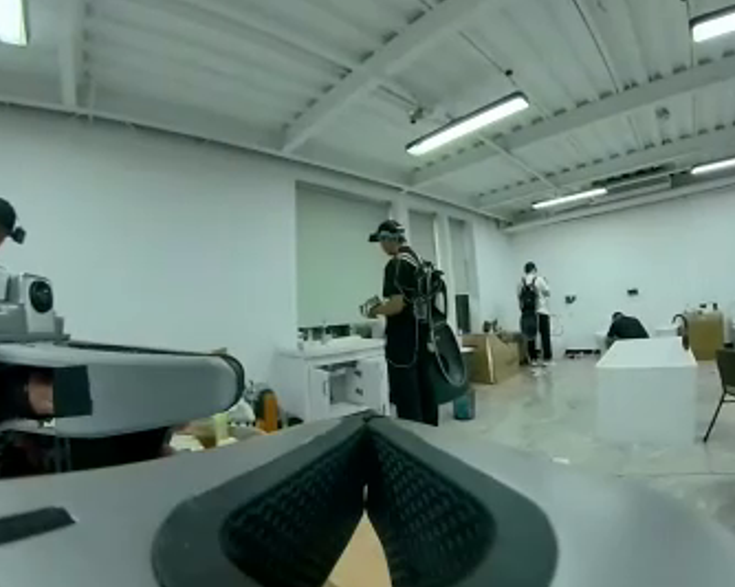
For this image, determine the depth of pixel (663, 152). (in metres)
Its depth is about 3.20 m.

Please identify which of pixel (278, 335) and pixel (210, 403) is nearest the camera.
Going with pixel (210, 403).

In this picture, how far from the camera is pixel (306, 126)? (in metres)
It's roughly 2.65 m from the lens.

